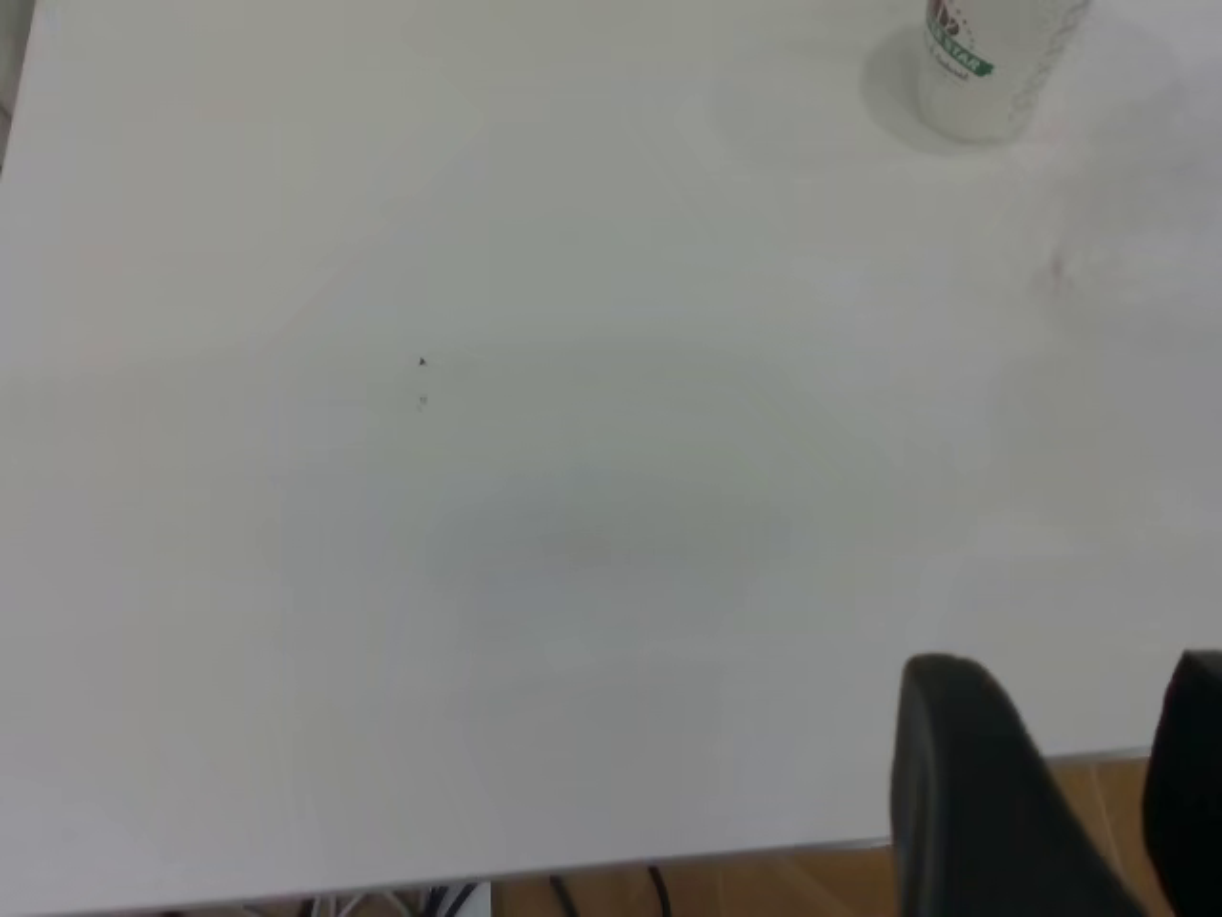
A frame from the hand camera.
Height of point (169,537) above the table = 0 millimeters
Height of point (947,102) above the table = 23 millimeters
